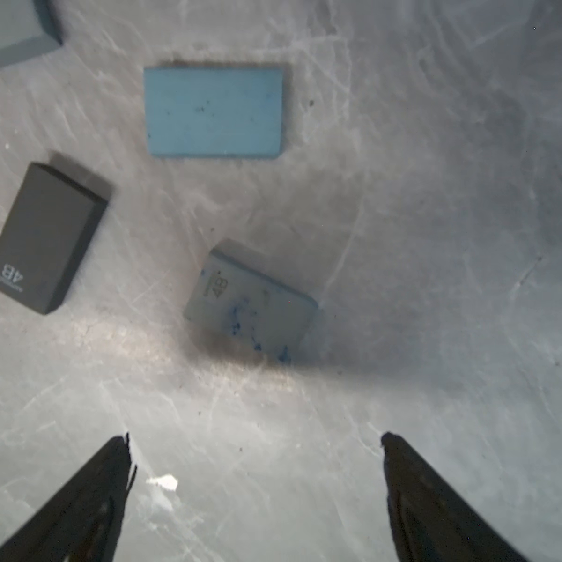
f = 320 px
If the arm must grab whichever item is horizontally nearer the left edge of the image, which does it take, the grey eraser at pixel column 239, row 303 or the black eraser at pixel column 55, row 215? Answer: The black eraser
Which half of the photo would a careless crop have to discard to lose the black eraser at pixel column 55, row 215, right or left? Answer: Left
